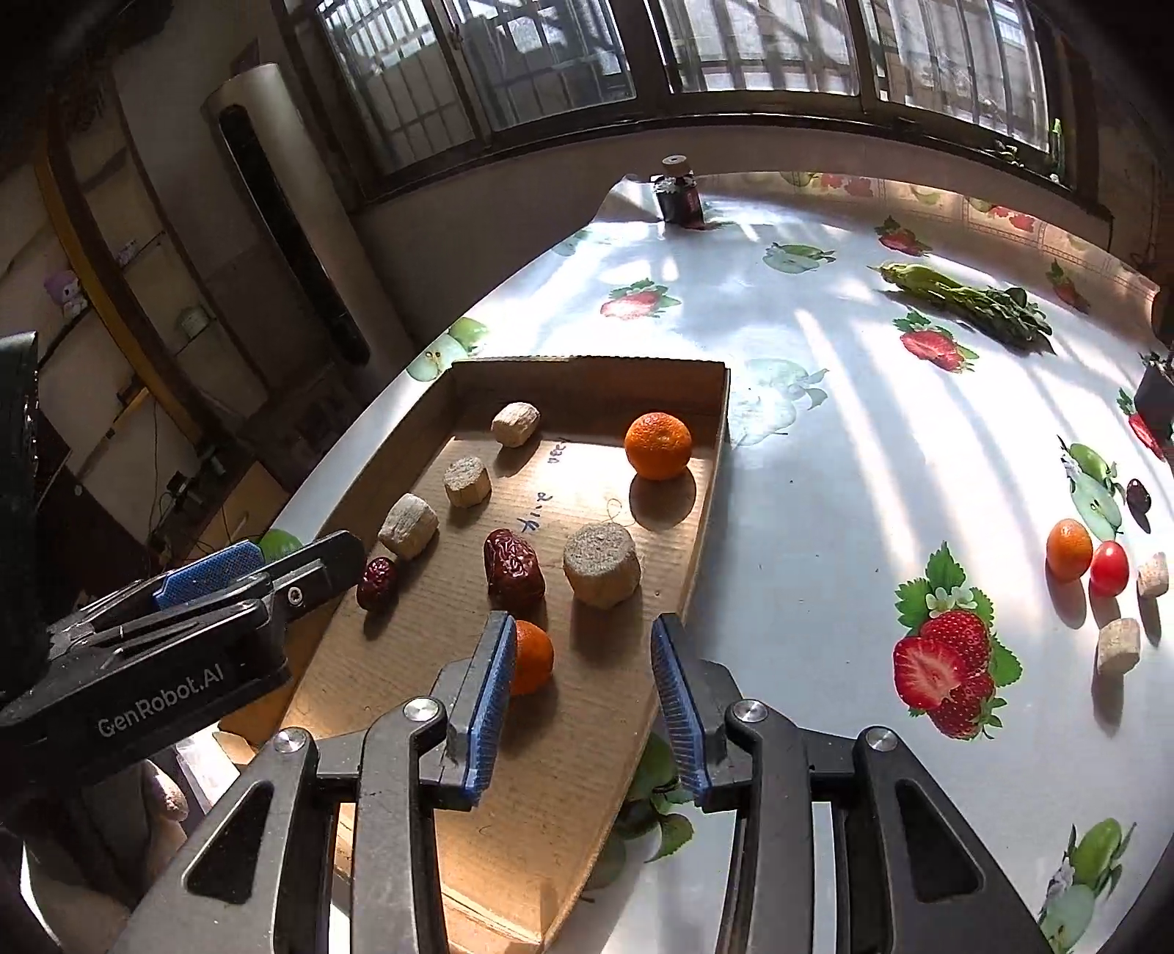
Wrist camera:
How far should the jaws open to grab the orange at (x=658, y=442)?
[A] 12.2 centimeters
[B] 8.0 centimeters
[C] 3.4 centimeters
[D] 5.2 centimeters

C

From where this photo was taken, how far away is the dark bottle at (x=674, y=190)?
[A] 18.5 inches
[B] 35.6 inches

A

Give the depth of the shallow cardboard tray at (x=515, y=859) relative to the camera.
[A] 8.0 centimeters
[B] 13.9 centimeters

B

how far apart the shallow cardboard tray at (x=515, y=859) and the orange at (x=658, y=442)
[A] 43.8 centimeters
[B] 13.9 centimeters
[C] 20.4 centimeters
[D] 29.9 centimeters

C

